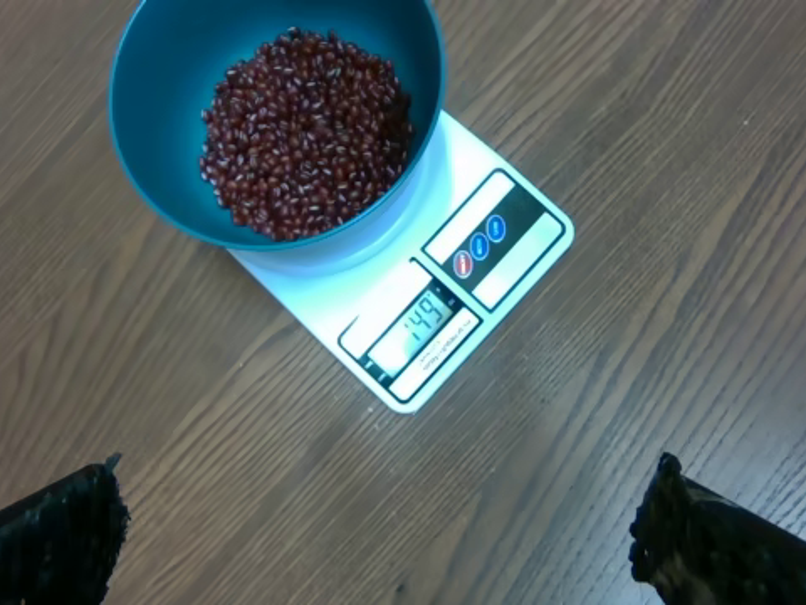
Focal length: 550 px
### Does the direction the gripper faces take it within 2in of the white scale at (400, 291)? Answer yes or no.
no

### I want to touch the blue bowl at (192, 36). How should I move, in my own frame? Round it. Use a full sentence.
In the end effector's own frame, reaching the blue bowl at (192, 36) takes a move of 4in left, 3in up and 10in forward.

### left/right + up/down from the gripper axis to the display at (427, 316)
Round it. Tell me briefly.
Move the gripper 1in right and 3in down.

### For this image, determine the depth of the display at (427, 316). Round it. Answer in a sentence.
The camera's distance to the display at (427, 316) comes out to 13in.

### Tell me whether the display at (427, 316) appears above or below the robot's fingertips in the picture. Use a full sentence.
The display at (427, 316) appears above the robot's fingertips in the picture.

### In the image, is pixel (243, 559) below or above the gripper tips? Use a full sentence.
Pixel (243, 559) appears below the gripper tips in the image.

